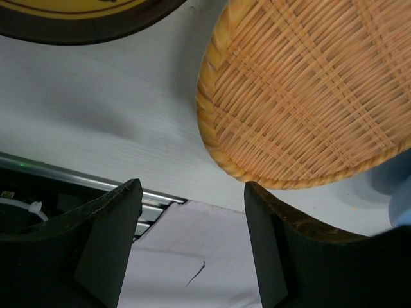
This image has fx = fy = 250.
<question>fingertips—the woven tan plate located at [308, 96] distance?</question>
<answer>8.9 cm</answer>
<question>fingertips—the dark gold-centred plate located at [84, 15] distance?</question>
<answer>9.9 cm</answer>
